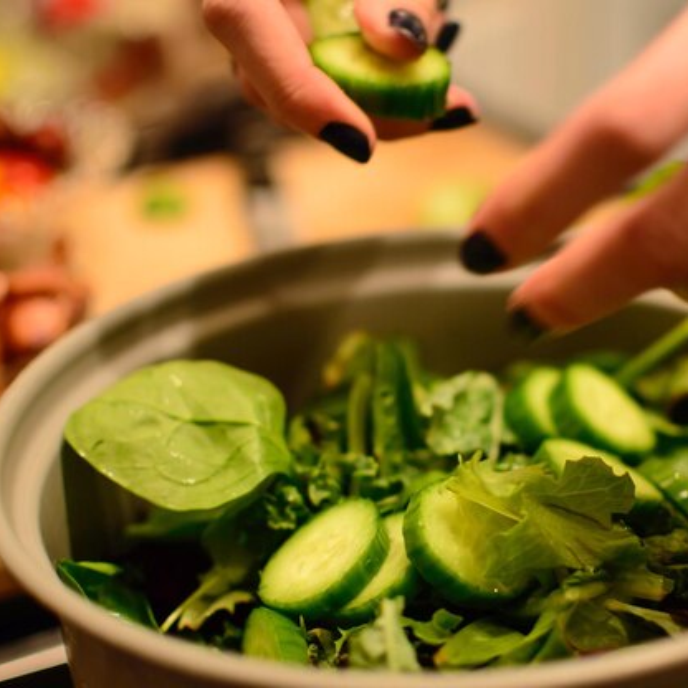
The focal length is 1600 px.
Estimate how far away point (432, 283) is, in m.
0.550
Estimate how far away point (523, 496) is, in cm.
42.5
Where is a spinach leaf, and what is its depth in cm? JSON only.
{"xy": [184, 434], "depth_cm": 46.2}
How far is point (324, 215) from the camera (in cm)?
85.8
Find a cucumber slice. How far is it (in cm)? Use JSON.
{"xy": [384, 78], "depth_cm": 43.8}
